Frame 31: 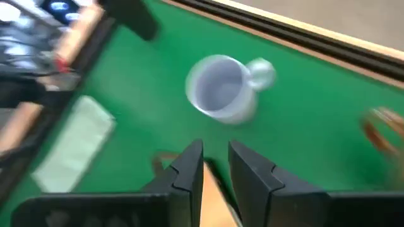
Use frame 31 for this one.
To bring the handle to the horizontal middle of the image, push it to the left.
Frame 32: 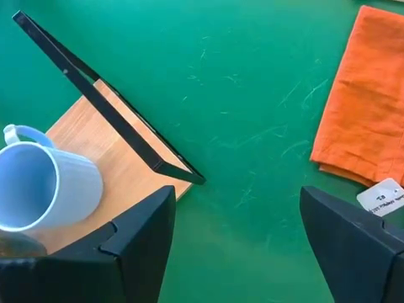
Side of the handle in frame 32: left.
